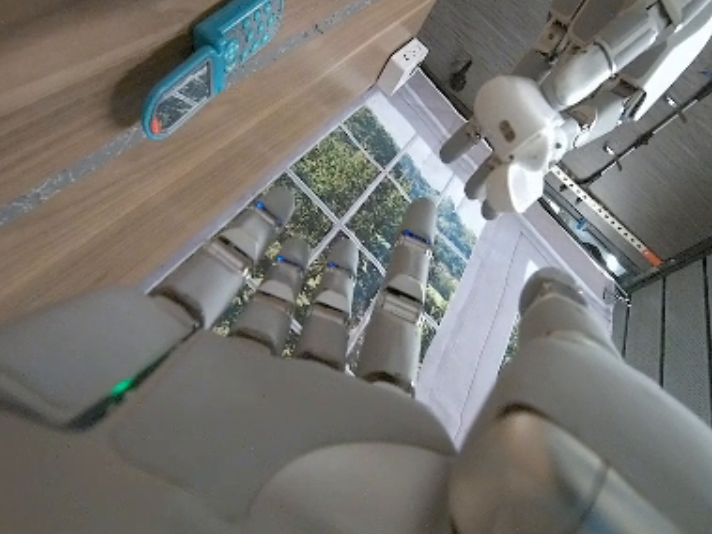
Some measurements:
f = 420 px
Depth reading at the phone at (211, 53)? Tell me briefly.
Looks like 30.2 centimetres.
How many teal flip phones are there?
just one
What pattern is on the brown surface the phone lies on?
It has a streaky wood grain pattern.
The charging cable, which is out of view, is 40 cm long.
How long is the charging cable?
40 cm
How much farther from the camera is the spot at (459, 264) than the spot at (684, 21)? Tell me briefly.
Close to 65.5 centimetres.
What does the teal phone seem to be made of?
plastic
